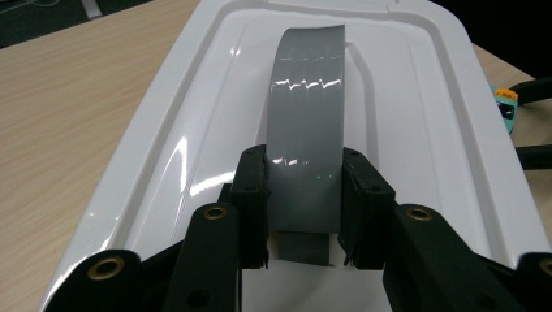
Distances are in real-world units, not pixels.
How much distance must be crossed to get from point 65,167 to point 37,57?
19.1cm

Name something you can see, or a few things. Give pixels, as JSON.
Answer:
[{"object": "white lidded box", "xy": [417, 98]}, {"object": "grey strap handle", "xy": [303, 122]}]

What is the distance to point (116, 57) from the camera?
14.10 inches

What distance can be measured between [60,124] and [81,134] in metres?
0.030

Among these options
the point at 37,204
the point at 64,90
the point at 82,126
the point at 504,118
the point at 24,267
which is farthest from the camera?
the point at 64,90

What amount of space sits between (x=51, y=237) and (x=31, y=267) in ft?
0.079

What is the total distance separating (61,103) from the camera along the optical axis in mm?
314

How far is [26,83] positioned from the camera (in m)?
0.331

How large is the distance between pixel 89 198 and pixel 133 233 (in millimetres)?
144

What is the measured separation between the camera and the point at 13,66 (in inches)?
13.64

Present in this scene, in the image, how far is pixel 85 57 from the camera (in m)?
0.358

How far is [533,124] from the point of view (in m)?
0.307

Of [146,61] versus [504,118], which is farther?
[146,61]

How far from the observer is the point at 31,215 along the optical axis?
0.243m

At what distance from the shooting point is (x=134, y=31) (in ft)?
1.273

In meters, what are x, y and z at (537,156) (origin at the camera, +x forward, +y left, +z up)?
(0.244, -0.227, 0.000)

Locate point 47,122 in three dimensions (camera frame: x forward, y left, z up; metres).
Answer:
(0.299, 0.244, 0.036)

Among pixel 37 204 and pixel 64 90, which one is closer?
pixel 37 204
